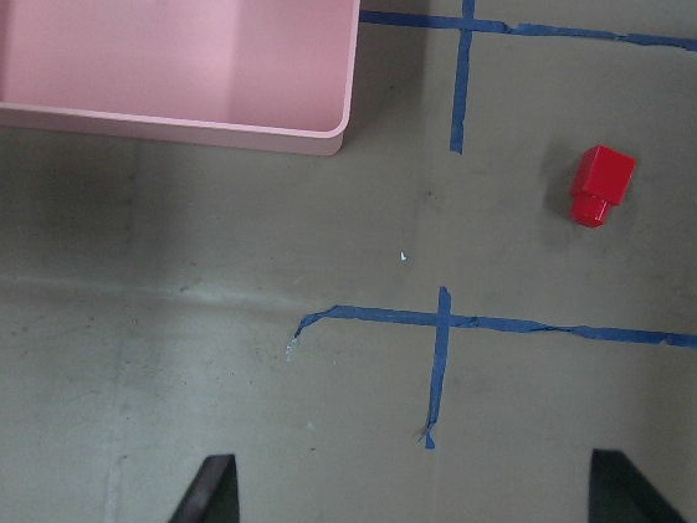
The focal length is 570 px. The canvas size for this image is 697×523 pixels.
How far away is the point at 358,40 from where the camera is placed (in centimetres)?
46.3

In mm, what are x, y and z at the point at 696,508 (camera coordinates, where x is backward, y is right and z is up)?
(-447, 277, -197)

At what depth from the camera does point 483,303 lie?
1.494 ft

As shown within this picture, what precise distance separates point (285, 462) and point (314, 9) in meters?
0.363

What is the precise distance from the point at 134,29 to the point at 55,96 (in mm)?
83

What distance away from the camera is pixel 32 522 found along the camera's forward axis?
46.3 cm

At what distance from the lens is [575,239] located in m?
0.454

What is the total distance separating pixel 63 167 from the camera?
1.533 feet

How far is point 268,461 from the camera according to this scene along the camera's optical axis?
45.8 cm

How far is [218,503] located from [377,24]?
0.417 metres

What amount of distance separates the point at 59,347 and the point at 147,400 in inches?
3.23

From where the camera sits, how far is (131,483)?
18.16 inches

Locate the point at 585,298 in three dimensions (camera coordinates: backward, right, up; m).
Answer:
(-0.453, 0.190, -0.030)

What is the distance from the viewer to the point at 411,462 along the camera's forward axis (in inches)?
17.91

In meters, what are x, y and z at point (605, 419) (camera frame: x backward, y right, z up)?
(-0.451, 0.205, -0.126)

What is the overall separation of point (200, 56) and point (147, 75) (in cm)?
4.5

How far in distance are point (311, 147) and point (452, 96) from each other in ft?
0.417

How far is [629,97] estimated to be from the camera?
454 millimetres
